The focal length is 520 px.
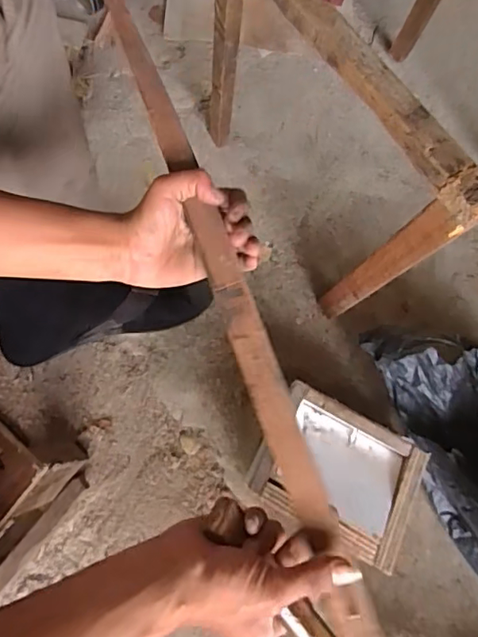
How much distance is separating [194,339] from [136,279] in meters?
0.29

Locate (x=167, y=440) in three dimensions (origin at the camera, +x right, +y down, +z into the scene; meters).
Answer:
(-0.092, 0.142, 0.731)

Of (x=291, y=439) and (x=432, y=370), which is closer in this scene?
(x=291, y=439)

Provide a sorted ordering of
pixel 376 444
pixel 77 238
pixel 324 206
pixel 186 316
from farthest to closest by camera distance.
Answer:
pixel 324 206 > pixel 186 316 > pixel 376 444 > pixel 77 238

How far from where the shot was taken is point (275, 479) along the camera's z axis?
0.61 m

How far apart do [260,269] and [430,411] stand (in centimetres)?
27.9

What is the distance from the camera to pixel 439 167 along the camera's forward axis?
0.34 meters

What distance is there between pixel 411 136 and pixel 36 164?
0.38 metres

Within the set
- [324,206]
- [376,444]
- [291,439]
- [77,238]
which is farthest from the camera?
[324,206]

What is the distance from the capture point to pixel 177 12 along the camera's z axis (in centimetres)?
82.9

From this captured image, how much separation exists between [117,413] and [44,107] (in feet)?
1.33

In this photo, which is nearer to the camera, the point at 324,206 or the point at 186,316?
the point at 186,316

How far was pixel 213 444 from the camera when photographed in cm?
72.0

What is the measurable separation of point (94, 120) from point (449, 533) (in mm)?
733

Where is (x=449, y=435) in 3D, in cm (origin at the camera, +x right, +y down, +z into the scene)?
(25.8, 13.0, 70.3)

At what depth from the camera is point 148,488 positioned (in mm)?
728

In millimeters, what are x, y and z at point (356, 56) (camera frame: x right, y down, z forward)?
(88, -196, 353)

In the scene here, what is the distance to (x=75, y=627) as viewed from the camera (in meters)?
0.38

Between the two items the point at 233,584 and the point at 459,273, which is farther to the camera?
the point at 459,273

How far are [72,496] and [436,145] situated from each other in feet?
1.87

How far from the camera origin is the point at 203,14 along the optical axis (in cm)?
82.8

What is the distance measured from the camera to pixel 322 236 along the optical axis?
77.5 centimetres

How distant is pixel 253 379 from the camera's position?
0.44 m
